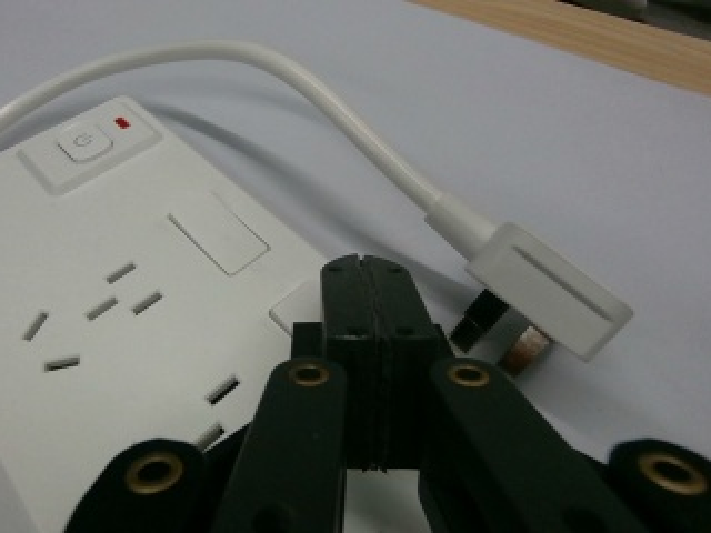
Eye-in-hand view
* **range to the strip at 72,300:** 11.4 cm
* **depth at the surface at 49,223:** 12.8 cm
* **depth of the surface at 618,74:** 22.9 cm
